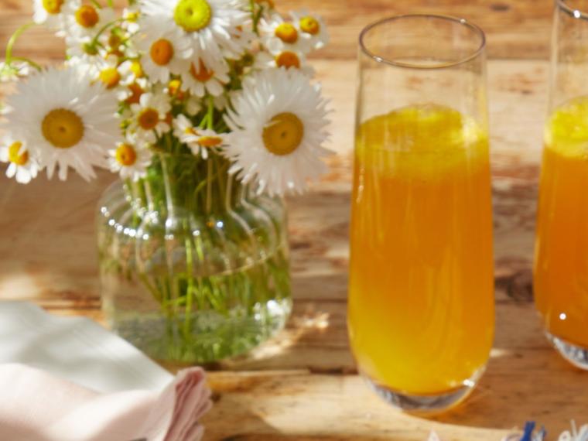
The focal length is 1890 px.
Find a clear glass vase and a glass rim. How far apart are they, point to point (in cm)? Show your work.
Clear glass vase: pixel (192, 261), depth ≈ 74.9 cm
Glass rim: pixel (419, 66), depth ≈ 67.4 cm
Difference across the image ≈ 11.8 cm
Depth difference = 74.9 − 67.4 = 7.5 cm
Distance = √(difference across the image² + depth difference²) = √(11.8² + 7.5²) = 14.0 cm
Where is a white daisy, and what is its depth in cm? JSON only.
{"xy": [277, 131], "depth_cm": 70.5}
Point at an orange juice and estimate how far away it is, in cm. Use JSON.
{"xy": [422, 249], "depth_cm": 70.5}
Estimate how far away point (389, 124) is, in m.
0.693
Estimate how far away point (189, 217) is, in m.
0.750
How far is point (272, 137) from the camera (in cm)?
70.4
